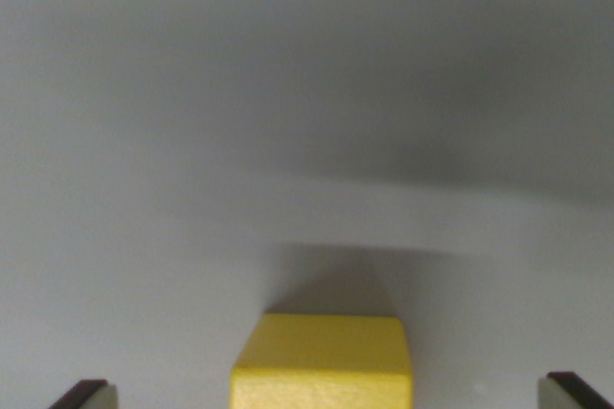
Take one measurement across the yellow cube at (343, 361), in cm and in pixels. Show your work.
Actual size ≈ 4.2 cm
Opposite edges: (237, 361), (409, 361)
Size in pixels = 409 − 237 = 172 px
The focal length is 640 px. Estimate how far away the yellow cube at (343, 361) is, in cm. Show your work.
Depth = focal length × actual size / size in pixels = 640 × 4.2 / 172 = 15.6 cm
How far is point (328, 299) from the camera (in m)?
0.19
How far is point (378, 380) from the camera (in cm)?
15.0
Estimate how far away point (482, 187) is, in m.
0.19
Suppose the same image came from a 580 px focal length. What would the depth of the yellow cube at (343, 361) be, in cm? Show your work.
Depth = focal length × actual size / size in pixels = 580 × 4.2 / 172 = 14.2 cm
